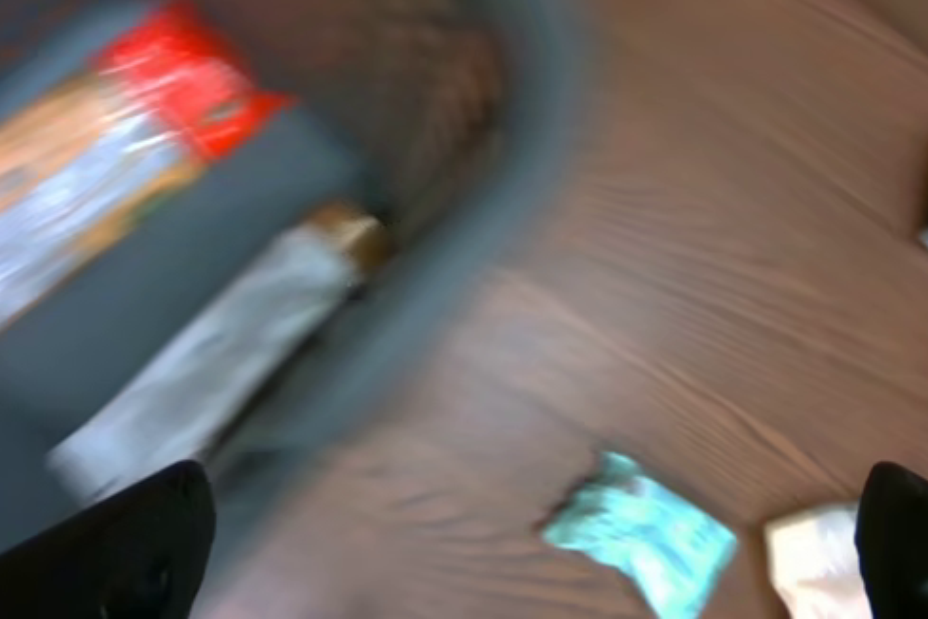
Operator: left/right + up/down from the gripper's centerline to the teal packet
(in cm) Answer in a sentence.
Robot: For a straight-on approach to the teal packet, shift the end effector 7.0 centimeters to the right and 26.5 centimeters down.
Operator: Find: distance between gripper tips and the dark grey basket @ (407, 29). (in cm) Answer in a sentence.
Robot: The gap between the jaw tips and the dark grey basket is about 42.7 centimeters.
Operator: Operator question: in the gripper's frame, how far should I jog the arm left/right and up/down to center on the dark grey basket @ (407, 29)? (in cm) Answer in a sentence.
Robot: The sideways and vertical offset from the gripper's axis to the dark grey basket @ (407, 29) is 8.8 centimeters to the left and 3.8 centimeters up.
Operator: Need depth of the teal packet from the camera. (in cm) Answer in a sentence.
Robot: The teal packet has a depth from the camera of 42.4 centimeters.
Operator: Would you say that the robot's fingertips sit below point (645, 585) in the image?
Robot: No.
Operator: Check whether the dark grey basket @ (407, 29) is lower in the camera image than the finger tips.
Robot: No.
